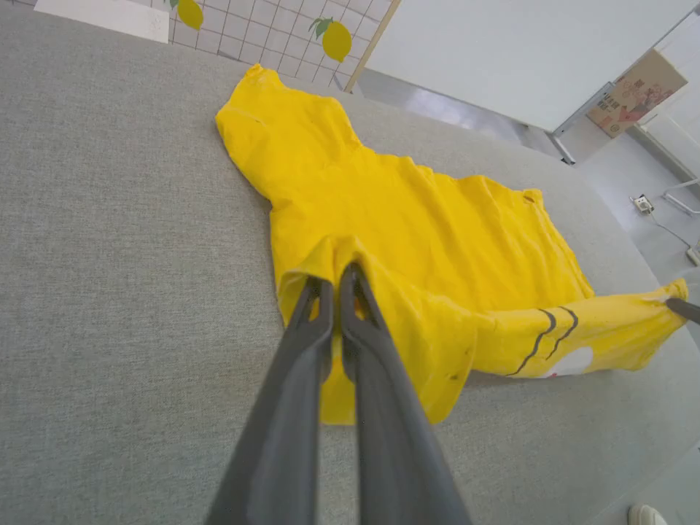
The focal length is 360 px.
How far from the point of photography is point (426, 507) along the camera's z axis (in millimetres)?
51

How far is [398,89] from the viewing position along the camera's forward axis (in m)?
1.253

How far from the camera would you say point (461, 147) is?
19.55 inches

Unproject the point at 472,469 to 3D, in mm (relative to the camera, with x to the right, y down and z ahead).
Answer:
(86, 147, 260)

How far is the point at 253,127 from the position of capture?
0.285 meters

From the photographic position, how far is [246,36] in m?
0.779

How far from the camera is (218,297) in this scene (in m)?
0.223

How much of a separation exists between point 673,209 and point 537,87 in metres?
1.718

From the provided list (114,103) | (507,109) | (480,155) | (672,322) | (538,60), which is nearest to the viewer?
(114,103)

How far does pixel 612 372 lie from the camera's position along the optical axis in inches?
15.95

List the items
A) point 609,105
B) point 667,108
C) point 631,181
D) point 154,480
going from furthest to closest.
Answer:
point 667,108
point 609,105
point 631,181
point 154,480

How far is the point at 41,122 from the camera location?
0.222m

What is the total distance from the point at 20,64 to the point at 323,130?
0.248 meters

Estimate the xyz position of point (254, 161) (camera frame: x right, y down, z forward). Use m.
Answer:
(-0.074, -0.079, 0.270)

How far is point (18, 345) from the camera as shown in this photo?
0.538ft

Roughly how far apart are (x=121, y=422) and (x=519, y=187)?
524mm

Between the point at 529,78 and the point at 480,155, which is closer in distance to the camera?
the point at 480,155

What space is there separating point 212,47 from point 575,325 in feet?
2.882

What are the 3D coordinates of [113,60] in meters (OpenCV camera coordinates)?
(-0.204, -0.174, 0.282)

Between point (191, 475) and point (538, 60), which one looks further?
point (538, 60)

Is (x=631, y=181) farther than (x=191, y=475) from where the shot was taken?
Yes

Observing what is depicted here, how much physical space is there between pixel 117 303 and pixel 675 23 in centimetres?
196.1

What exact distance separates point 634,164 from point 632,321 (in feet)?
9.366
